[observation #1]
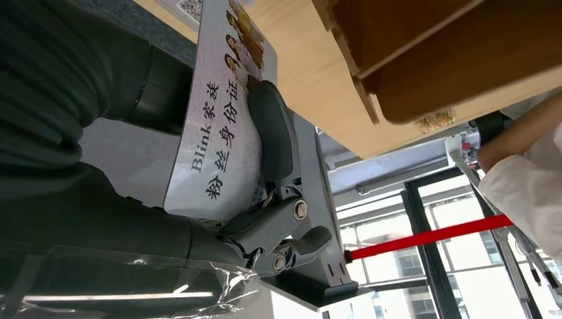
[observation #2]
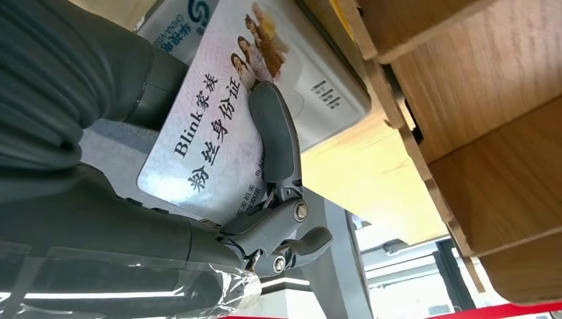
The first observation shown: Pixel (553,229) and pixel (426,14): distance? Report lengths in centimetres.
68
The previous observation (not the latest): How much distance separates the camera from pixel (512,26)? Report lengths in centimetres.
13
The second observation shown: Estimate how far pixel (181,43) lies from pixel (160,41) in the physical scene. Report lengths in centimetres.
1
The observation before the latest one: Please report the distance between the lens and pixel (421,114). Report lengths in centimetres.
15
